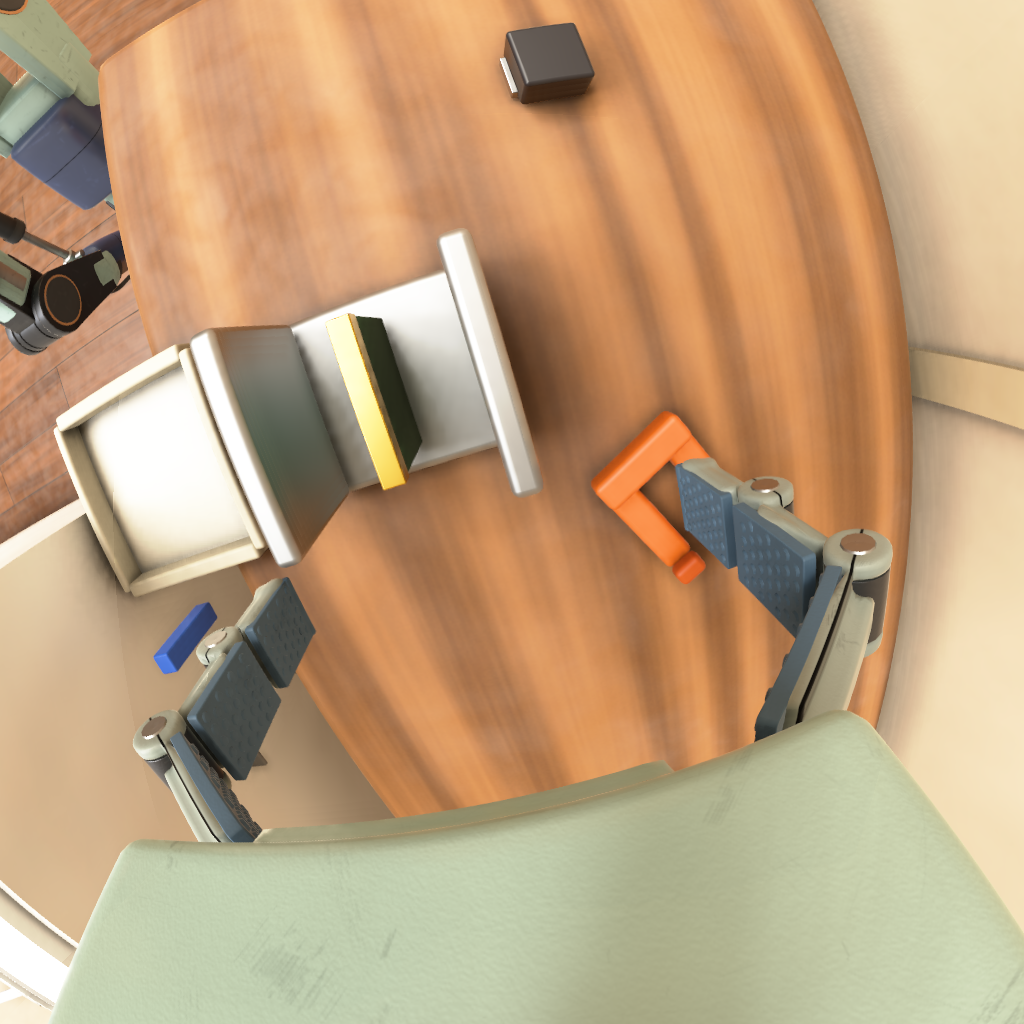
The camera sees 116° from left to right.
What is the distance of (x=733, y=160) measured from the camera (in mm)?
181

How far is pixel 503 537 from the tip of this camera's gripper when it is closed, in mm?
70

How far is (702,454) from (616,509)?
0.05m

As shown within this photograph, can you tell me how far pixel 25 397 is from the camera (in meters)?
0.89

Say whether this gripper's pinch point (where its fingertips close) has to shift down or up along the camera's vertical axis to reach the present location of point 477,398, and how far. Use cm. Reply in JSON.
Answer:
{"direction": "up", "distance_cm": 6.1}

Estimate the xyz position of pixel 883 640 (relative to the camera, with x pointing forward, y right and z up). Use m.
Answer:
(0.288, 0.267, -0.092)

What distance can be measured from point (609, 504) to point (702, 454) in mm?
49

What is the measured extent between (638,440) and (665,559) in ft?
0.20

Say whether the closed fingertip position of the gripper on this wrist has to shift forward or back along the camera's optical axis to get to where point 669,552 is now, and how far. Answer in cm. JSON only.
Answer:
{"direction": "forward", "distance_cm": 6.5}

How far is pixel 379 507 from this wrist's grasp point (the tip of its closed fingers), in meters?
0.08

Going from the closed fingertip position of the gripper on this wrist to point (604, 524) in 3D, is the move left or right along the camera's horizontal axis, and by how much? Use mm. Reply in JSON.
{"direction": "right", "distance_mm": 54}

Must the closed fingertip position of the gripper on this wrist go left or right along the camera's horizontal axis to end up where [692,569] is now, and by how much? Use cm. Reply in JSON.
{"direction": "right", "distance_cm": 9.4}

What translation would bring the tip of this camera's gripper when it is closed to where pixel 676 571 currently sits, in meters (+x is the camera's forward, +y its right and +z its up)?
(0.061, 0.087, -0.014)

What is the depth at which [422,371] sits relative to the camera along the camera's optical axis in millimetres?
202

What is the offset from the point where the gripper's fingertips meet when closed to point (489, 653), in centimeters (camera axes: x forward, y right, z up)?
(9.3, -0.3, -6.1)

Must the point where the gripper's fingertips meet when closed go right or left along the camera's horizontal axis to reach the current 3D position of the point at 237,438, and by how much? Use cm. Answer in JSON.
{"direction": "left", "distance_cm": 7.3}

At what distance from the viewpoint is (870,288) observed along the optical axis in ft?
0.67

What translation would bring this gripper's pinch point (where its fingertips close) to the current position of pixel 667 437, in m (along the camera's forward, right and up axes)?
(0.042, 0.077, 0.046)

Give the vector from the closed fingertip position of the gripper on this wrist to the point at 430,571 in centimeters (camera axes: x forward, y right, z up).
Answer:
(7.4, -3.0, -1.5)

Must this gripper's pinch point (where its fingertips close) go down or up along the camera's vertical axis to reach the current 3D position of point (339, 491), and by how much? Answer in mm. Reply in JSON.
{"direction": "up", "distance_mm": 23}
